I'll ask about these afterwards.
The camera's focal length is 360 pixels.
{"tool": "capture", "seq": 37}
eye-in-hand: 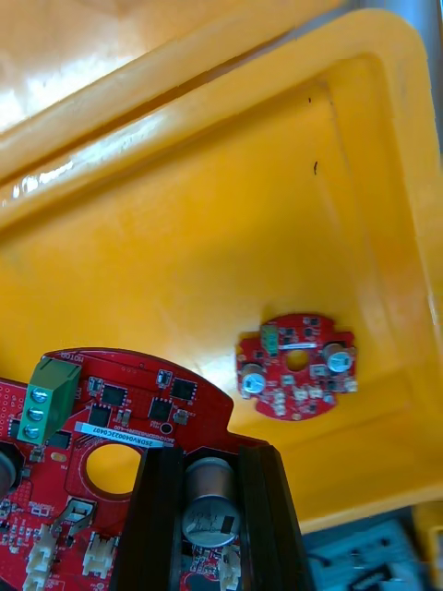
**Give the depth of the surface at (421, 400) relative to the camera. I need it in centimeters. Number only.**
28.4

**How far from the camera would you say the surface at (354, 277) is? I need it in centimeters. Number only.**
25.3

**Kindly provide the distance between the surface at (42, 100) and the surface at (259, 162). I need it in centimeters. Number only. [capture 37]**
12.9

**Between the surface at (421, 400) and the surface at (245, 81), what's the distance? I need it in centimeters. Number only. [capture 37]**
26.9

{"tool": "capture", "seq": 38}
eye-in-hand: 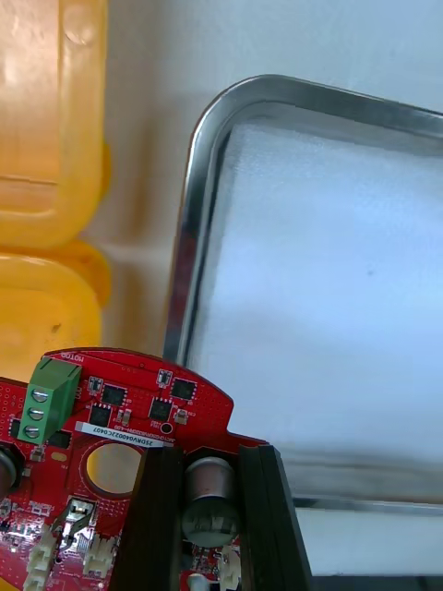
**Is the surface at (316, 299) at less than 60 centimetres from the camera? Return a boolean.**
true

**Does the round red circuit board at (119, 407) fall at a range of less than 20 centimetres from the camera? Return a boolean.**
true

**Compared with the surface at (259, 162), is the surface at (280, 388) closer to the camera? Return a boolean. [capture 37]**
false

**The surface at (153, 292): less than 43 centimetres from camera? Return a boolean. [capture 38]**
true

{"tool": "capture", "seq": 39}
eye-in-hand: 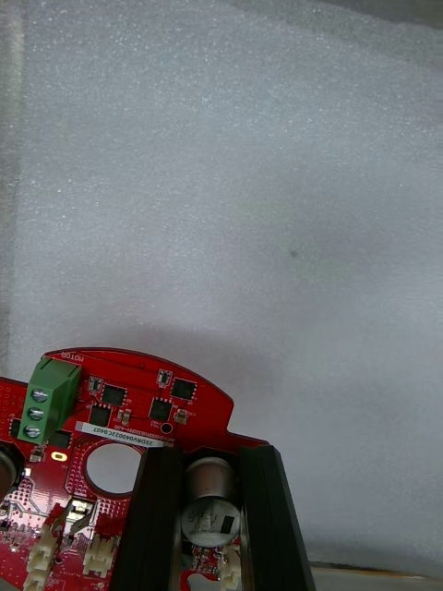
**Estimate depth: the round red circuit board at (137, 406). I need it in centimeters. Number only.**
10.7

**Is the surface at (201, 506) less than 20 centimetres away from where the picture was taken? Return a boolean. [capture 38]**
true

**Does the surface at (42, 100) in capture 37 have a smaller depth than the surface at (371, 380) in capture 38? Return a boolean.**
true

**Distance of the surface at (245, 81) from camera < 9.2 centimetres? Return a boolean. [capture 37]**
false

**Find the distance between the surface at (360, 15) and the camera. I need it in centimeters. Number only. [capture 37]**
13.5

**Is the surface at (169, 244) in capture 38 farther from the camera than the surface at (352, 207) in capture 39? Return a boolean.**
true

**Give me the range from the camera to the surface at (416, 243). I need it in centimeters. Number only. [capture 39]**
13.3

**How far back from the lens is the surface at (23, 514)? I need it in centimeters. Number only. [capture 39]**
11.2

